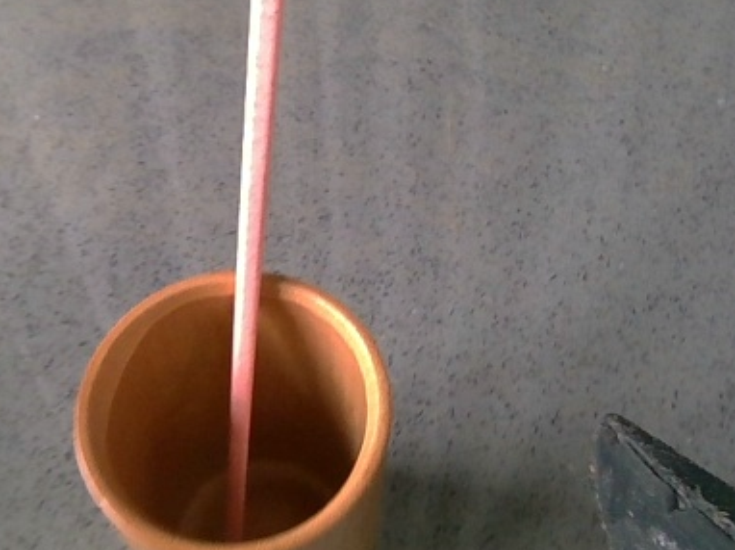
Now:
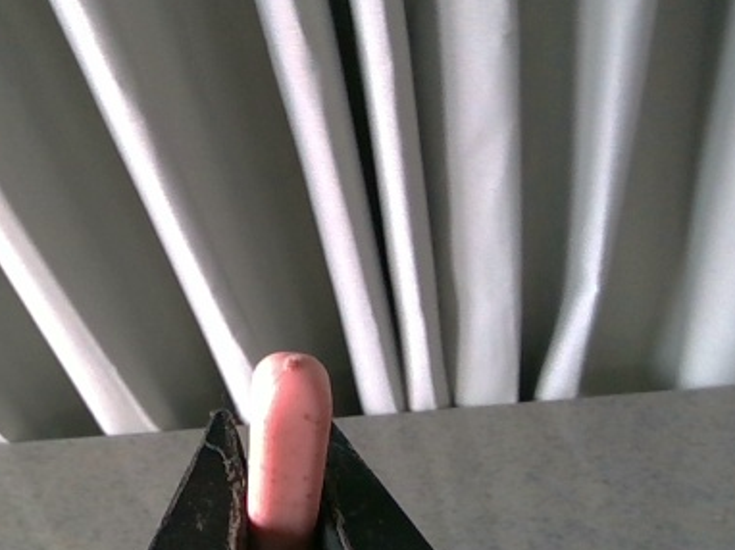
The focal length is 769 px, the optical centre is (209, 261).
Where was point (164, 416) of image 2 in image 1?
out of view
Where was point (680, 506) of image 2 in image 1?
[569, 57]
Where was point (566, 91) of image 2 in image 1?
out of view
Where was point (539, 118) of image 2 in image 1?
out of view
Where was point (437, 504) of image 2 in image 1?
[319, 44]
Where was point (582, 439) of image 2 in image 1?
[484, 0]
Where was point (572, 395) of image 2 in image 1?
out of view
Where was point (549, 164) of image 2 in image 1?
out of view
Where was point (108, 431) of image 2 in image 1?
out of view
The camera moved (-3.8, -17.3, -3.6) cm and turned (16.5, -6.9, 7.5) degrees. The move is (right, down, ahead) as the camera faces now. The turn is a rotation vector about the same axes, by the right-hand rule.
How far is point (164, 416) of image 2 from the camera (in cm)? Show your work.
Match in image 1: out of view, so can't triangulate
Depth ~ 65.2 cm
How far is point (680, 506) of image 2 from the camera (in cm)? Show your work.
Match in image 1: (569, 57)
Lens distortion: small
Without the rotation = (569, 57) rotated by (-16.5, 6.9, -7.5) degrees = (654, 225)
Disparity in y = 225 - 506 = -281 px
Pixels from centre = 225 - 261 = -36 px
Depth = (focal length * move down - pixels from centre * move ahead) / disparity = (769 * (-17.3) - (-36) * (-3.6)) / (-281) = (-13303.7 - 129.6) / (-281) = -13433.3 / (-281) = 47.8 cm
